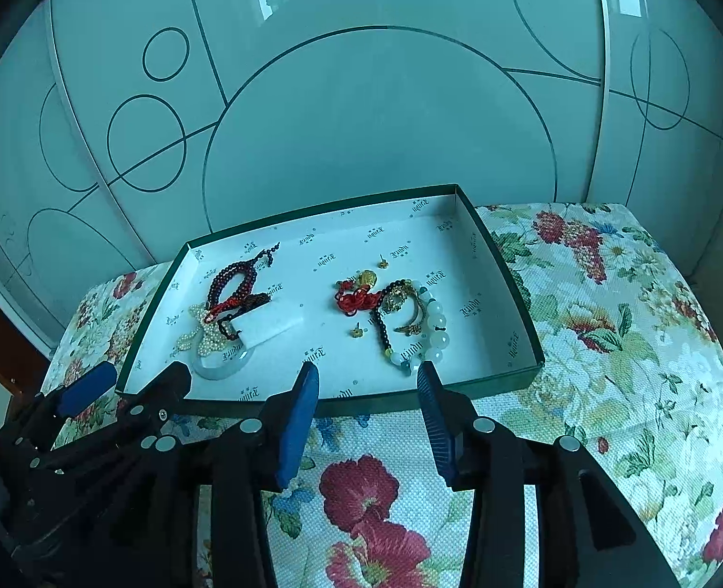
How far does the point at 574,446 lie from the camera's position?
0.198ft

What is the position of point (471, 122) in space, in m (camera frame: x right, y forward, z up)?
(0.123, 0.277, 0.195)

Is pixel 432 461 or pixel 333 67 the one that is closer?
pixel 432 461

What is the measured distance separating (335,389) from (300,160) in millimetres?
261

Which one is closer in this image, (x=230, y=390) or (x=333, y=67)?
(x=230, y=390)

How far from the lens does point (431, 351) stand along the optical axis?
193 mm

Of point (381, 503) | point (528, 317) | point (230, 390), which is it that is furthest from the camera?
point (230, 390)

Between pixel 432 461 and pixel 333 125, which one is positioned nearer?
pixel 432 461

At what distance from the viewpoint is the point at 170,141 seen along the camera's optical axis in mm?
283

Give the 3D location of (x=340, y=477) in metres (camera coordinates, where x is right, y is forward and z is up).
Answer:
(-0.014, 0.153, -0.111)

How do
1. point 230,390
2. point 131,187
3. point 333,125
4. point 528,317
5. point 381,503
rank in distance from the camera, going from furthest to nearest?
point 131,187 → point 333,125 → point 230,390 → point 528,317 → point 381,503

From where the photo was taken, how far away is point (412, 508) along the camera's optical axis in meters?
0.13

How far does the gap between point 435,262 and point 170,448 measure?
0.24 meters

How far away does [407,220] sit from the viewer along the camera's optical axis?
30.7 cm

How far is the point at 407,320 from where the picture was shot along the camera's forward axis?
0.731ft

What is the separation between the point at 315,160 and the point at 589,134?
0.37 meters

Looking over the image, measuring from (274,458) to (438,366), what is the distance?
144mm

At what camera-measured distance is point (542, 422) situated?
0.484 ft

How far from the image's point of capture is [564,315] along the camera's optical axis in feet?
0.64

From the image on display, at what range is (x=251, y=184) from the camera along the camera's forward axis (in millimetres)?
340

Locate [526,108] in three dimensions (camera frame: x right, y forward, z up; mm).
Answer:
(191, 253, 219)

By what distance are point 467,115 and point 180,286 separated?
0.39 meters

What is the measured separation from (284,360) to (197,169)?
283mm
